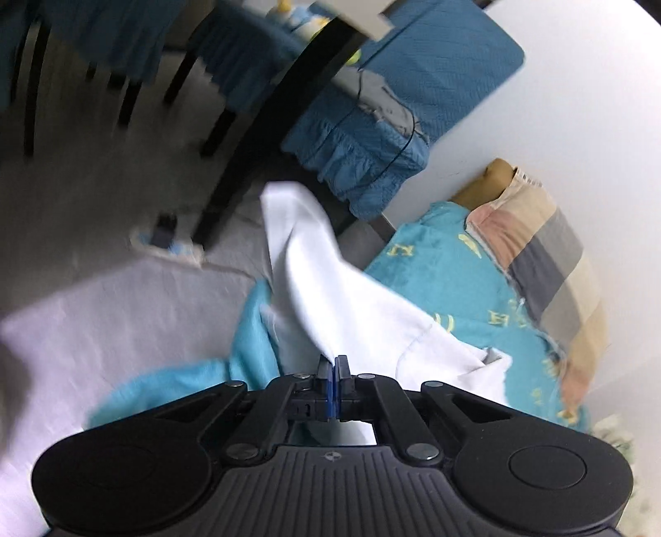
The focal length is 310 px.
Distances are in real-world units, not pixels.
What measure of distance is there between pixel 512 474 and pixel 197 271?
26.15 inches

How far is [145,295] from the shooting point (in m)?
0.521

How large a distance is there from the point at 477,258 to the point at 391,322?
392mm

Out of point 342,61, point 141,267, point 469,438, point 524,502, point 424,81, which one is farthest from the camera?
point 424,81

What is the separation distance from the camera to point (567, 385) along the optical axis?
0.677m

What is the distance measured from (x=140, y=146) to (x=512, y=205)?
1.046m

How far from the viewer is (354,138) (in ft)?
2.175

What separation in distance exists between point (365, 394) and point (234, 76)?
855mm

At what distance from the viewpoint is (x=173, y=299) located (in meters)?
0.557

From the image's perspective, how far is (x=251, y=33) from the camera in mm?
559

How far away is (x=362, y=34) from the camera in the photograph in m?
0.323

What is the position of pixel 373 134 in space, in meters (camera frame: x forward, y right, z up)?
(0.638, 0.093, 0.350)

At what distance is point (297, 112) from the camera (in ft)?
1.430

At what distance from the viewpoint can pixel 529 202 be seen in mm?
725

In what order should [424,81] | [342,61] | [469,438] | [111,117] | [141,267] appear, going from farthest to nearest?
1. [424,81]
2. [111,117]
3. [141,267]
4. [342,61]
5. [469,438]

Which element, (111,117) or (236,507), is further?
(111,117)

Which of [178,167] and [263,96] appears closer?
[263,96]

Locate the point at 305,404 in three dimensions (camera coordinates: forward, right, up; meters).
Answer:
(0.094, -0.009, -0.037)

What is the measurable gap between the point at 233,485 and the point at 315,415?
0.047 metres

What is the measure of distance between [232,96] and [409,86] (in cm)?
56.8

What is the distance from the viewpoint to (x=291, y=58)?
1.855ft

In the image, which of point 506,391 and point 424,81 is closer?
point 506,391

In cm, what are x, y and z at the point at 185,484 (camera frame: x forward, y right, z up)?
(4.7, -2.9, -3.9)
